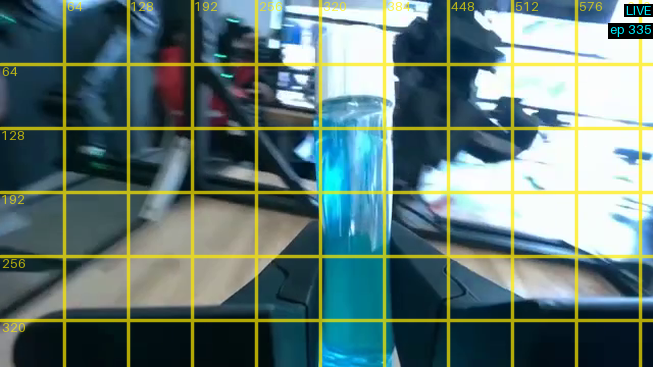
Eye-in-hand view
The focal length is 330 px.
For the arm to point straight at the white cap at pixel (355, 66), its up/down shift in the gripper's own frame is 53mm up.
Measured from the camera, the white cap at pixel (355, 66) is 87mm away.
